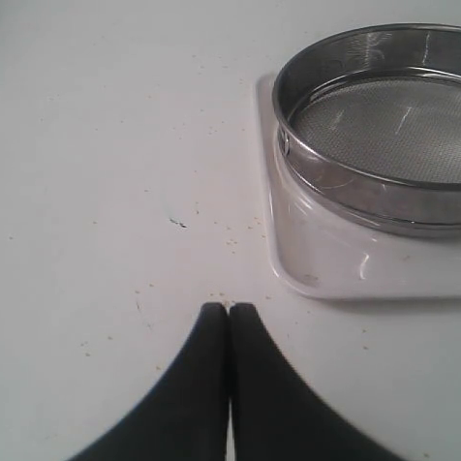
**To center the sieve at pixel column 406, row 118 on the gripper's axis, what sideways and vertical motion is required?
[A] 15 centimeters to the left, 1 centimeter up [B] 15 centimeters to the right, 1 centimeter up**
[B]

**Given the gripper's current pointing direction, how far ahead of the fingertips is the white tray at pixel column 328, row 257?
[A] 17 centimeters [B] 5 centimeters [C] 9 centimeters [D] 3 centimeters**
[A]

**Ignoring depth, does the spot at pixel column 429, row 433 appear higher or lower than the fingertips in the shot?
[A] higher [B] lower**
[B]

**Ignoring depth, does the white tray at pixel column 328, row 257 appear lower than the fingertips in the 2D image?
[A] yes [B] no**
[B]

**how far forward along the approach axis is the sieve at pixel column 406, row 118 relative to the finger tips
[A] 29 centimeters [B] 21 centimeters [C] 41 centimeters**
[A]

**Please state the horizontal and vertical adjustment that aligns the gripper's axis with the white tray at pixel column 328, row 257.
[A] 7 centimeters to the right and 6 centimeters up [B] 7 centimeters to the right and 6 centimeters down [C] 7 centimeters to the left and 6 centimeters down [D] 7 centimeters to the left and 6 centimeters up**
[B]

